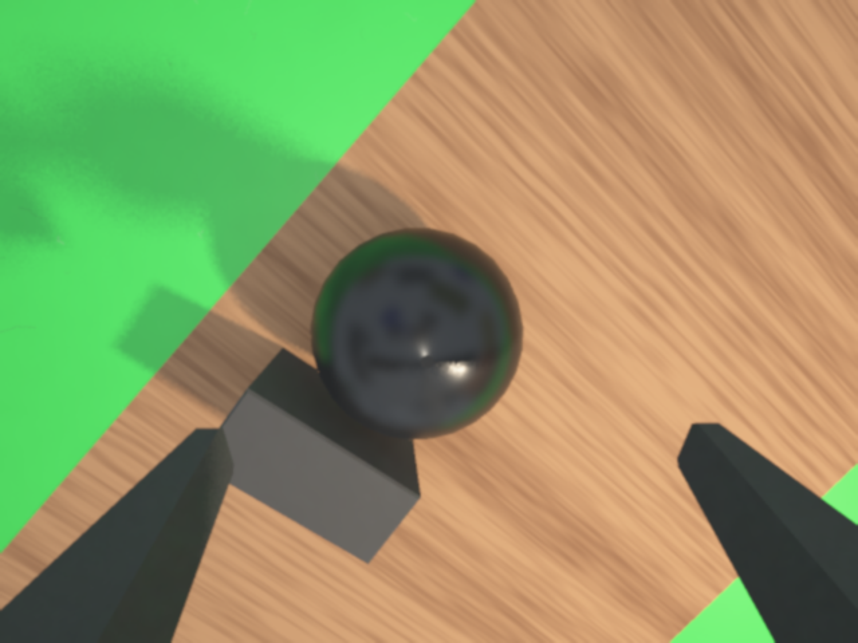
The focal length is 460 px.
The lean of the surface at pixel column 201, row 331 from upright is 88 deg.
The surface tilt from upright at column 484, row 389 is 54 deg.
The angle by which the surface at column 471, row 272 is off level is 50 deg.
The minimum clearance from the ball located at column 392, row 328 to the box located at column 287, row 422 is 0.006 meters.
